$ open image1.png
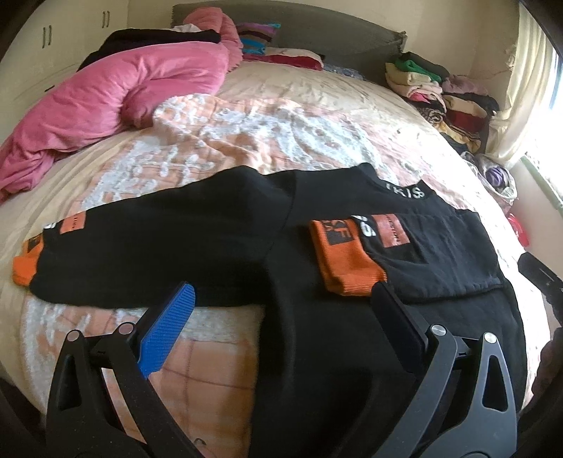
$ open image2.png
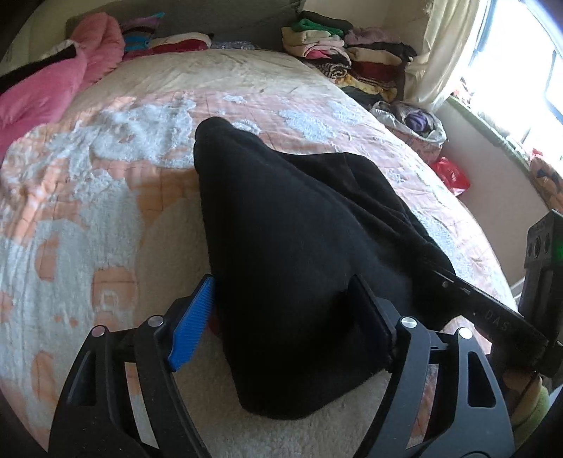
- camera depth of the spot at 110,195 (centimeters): 18.6
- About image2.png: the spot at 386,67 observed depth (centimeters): 119.7
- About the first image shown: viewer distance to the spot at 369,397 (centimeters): 11.1
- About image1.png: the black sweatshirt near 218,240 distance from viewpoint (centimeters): 19.0
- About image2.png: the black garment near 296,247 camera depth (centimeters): 12.0
